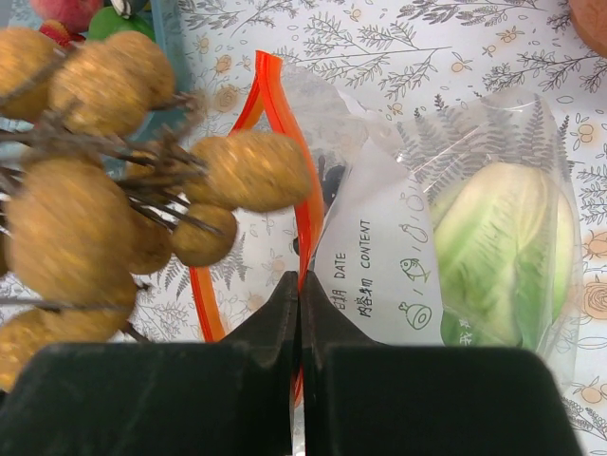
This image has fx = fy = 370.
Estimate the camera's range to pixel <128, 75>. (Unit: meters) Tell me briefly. 0.093 m.
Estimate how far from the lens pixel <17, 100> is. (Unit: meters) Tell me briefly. I'd estimate 0.092 m.
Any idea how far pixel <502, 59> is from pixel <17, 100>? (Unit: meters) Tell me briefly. Looks like 0.321 m.
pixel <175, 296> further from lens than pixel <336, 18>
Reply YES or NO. YES.
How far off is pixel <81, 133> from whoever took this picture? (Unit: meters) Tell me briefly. I'd say 0.090 m.
